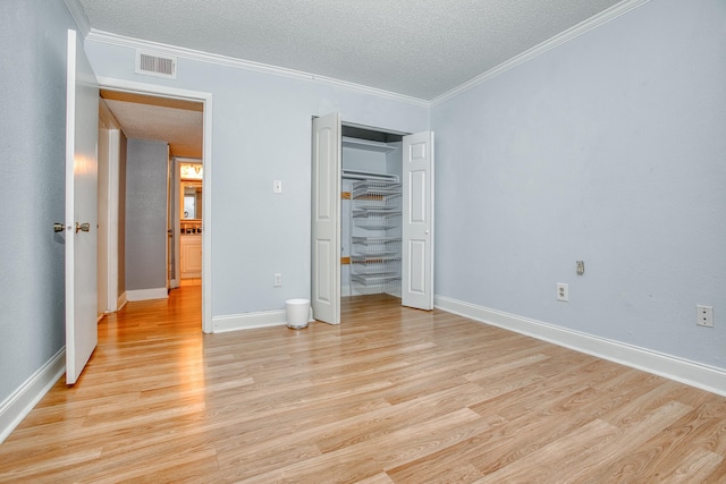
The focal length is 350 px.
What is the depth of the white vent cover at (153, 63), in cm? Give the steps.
Opposite edges: (135, 61), (177, 68)
Real size ≈ 35.5 cm
Apparent size = √((177 − 135)² + (68 − 61)²) = 43 px
Depth = focal length × real size ÷ apparent size = 350 × 35.5 ÷ 43 = 289.0 cm
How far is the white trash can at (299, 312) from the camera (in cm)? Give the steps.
Opposite edges: (297, 298), (297, 329)
Real size ≈ 28.5 cm
Apparent size = 329 − 298 = 31 px
Depth = focal length × real size ÷ apparent size = 350 × 28.5 ÷ 31 = 321.8 cm
